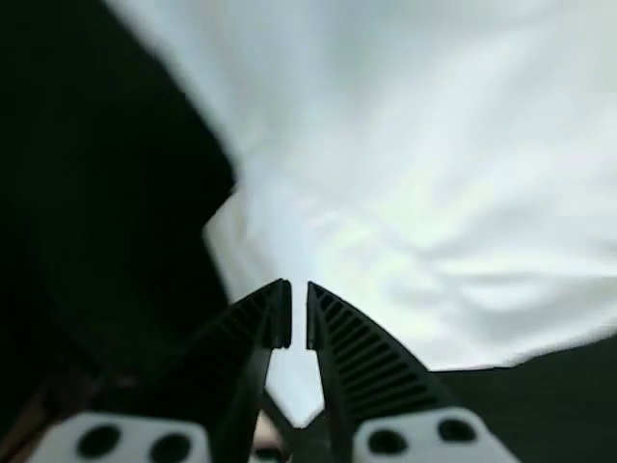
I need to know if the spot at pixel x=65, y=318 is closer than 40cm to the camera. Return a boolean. true
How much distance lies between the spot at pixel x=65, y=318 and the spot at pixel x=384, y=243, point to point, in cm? ~15.7cm
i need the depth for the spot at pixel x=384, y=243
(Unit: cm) Around 18.2cm.
